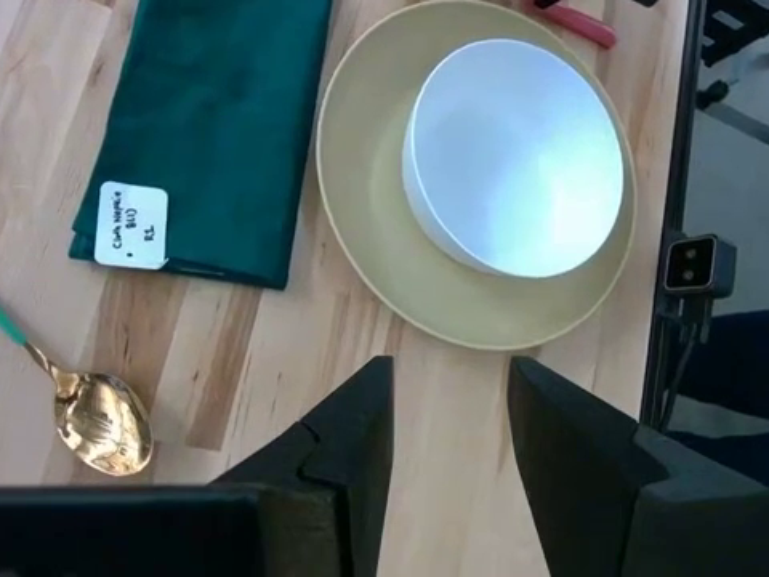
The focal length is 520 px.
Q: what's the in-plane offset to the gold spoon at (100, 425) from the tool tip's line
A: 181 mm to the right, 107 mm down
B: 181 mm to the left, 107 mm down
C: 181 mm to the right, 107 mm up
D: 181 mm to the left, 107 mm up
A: B
